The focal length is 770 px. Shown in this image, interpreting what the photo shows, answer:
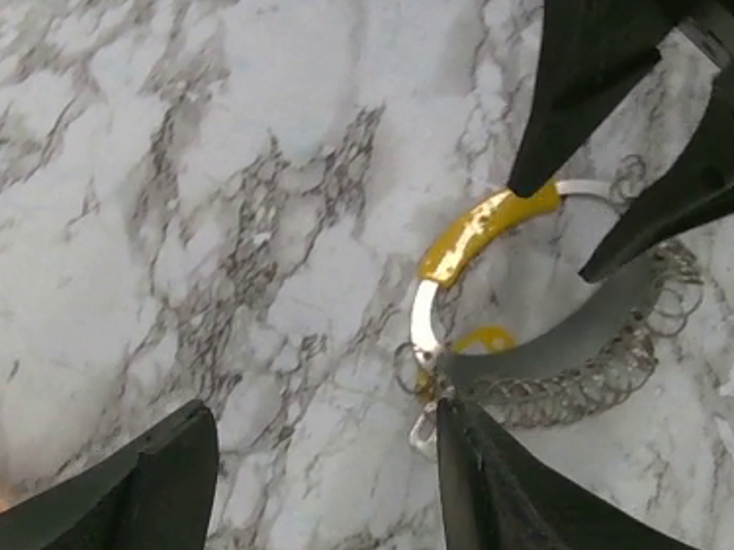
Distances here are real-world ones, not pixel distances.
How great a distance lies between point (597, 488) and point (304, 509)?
125 millimetres

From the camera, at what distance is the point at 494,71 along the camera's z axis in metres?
0.40

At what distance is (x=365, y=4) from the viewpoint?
0.41 meters

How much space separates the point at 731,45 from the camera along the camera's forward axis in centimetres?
20.3

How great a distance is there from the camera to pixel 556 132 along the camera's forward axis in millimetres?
263

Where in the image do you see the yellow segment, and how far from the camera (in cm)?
(484, 233), 36.2 cm

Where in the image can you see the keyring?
[574, 370]

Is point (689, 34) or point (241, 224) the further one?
point (241, 224)

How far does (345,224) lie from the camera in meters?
0.37

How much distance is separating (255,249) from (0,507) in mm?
154

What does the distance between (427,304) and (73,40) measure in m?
0.23

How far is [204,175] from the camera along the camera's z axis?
376mm

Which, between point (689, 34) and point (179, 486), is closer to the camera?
point (179, 486)

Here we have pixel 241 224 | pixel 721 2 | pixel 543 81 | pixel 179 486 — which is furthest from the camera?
pixel 241 224

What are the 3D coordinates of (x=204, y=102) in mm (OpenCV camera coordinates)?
(-82, -86, 390)

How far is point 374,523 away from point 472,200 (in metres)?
0.16

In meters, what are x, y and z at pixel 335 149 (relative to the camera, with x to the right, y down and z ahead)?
(-0.015, -0.061, 0.380)

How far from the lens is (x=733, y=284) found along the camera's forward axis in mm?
353

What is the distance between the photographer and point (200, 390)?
0.34 m
